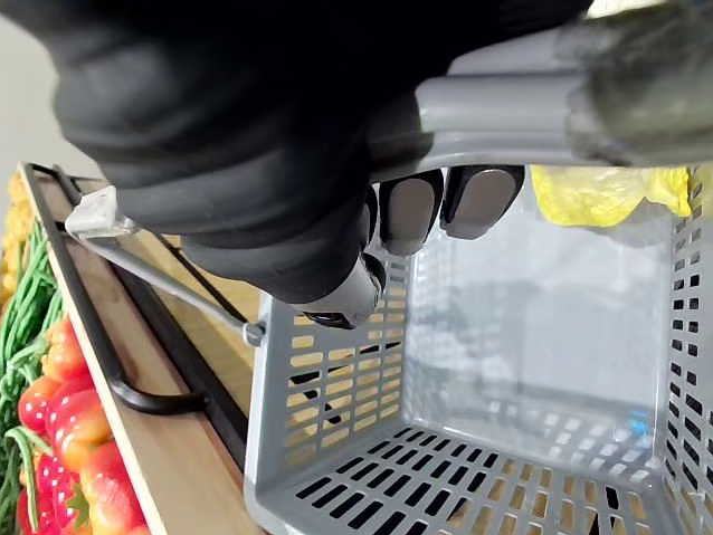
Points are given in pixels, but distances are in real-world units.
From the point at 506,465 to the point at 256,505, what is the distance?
192 mm

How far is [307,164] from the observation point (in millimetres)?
59

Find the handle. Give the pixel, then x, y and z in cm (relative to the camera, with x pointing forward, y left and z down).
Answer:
[502,106], at (6.9, -2.9, -3.2)

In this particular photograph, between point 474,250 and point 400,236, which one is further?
point 474,250

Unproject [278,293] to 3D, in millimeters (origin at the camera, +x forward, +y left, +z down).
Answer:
(85, 20, 7)

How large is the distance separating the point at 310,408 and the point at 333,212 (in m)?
0.240

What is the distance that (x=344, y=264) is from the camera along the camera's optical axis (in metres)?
0.084

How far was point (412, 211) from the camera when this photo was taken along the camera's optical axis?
0.101m

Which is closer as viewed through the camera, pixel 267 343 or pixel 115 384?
pixel 267 343

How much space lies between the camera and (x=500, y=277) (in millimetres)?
318

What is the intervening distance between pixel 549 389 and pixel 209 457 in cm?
31.2

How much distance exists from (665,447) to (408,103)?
0.310m

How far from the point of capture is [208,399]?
1.197 ft

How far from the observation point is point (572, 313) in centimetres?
28.7

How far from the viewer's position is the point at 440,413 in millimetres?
335

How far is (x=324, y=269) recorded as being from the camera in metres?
0.079

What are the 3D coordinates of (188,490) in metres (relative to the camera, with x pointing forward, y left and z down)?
(0.267, 0.139, 0.185)

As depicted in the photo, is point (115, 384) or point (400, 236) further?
point (115, 384)
